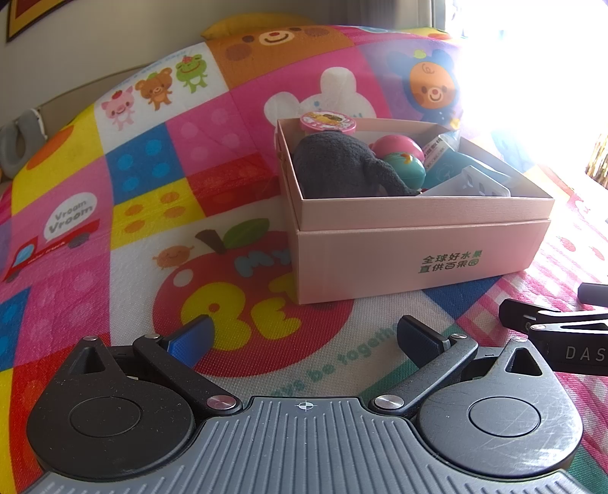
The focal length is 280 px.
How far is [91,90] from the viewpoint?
2.395 ft

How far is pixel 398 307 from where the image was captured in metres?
0.168

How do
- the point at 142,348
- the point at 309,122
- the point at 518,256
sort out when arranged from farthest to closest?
the point at 309,122 → the point at 518,256 → the point at 142,348

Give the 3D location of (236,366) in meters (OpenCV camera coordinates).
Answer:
(-0.036, 0.060, 0.136)

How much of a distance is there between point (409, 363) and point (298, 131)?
23.4 cm

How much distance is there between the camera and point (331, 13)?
0.876 meters

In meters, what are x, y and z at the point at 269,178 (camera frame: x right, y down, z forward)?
(-0.040, -0.081, 0.308)

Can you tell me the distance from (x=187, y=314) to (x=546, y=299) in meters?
0.265

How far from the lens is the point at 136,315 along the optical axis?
0.157 m

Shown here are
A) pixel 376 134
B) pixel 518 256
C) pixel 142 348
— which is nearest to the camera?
pixel 142 348

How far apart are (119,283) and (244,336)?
0.366ft

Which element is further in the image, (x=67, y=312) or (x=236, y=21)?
(x=236, y=21)

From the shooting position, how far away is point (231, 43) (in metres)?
0.325

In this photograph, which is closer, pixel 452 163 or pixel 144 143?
pixel 452 163

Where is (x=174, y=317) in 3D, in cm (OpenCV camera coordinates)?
(-8.1, 4.0, 15.8)

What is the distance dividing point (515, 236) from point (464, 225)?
55mm

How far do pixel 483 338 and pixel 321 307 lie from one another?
0.105 meters

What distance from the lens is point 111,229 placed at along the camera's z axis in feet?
0.780

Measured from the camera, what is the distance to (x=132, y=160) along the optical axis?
310 millimetres

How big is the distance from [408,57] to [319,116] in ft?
0.732

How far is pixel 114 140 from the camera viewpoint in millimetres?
303

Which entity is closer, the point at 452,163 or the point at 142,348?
the point at 142,348

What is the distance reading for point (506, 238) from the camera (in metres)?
0.161
